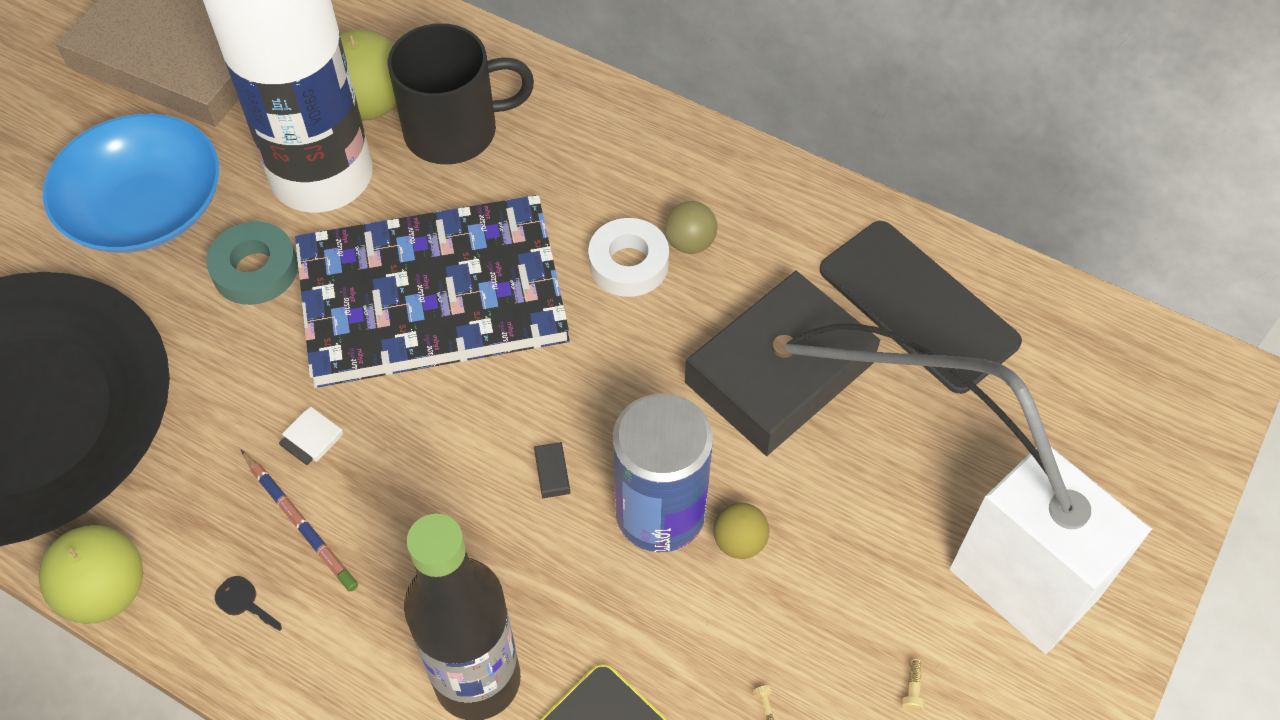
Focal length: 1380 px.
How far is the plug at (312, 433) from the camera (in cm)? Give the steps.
Real span: about 3.7 cm
Edge pixels: (292, 454), (327, 419)
Span in the image = sqrt((327 - 292)^2 + (454 - 419)^2) = 49 px
Depth = focal length * real span / span in the image = 1380 * 3.7 / 49 = 104.2 cm
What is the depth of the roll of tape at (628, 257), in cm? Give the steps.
Real span: about 6.3 cm
Edge pixels: (589, 257), (668, 257)
Span in the image = 668 - 589 = 79 px
Depth = focal length * real span / span in the image = 1380 * 6.3 / 79 = 110.1 cm
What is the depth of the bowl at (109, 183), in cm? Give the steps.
Real span: about 13.8 cm
Edge pixels: (44, 183), (217, 183)
Span in the image = 217 - 44 = 173 px
Depth = focal length * real span / span in the image = 1380 * 13.8 / 173 = 110.1 cm
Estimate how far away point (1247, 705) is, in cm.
163.4
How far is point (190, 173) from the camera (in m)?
1.167
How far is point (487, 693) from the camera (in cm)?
89.2
